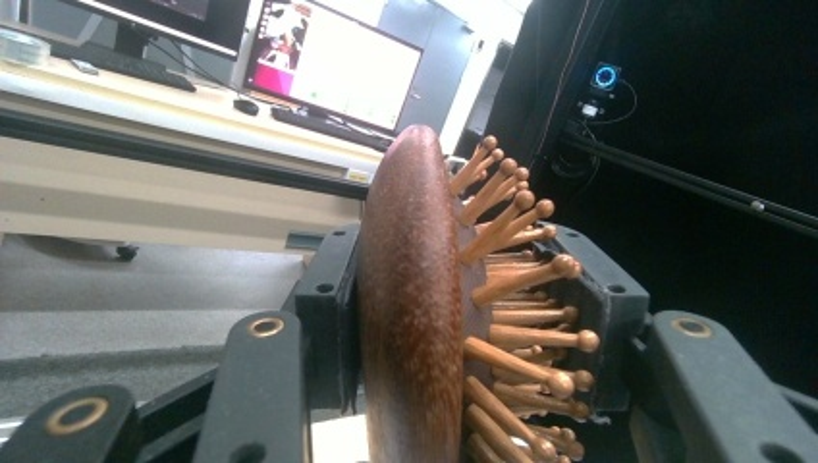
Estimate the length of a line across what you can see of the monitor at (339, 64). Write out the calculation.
Real span ≈ 60.4 cm
Edge pixels: (256, 37), (410, 87)
Span in the image = √((410 - 256)² + (87 - 37)²) = 162 px
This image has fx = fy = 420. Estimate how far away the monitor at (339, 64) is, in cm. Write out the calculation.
Depth = focal length · real span / span in the image = 420 · 60.4 / 162 = 156.6 cm
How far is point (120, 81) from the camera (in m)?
1.091
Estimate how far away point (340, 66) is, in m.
1.568
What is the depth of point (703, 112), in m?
1.101
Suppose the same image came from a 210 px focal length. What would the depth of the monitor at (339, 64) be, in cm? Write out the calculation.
Depth = focal length · real span / span in the image = 210 · 60.4 / 162 = 78.3 cm
